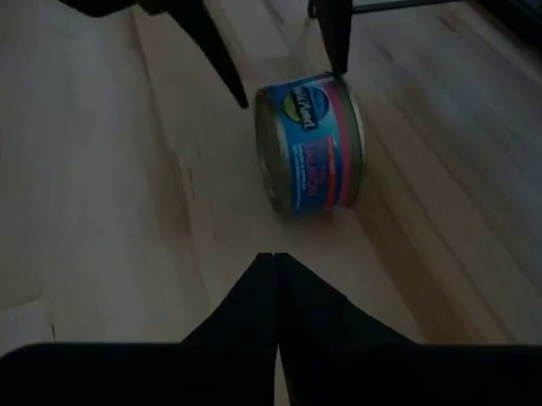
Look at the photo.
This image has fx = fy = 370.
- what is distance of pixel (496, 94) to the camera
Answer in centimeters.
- 34.9 cm
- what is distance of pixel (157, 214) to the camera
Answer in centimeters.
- 23.9 cm
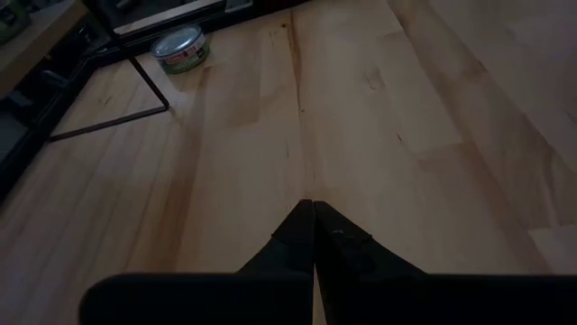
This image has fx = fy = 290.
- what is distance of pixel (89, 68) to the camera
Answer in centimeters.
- 54.9 cm
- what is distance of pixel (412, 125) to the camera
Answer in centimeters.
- 26.5 cm
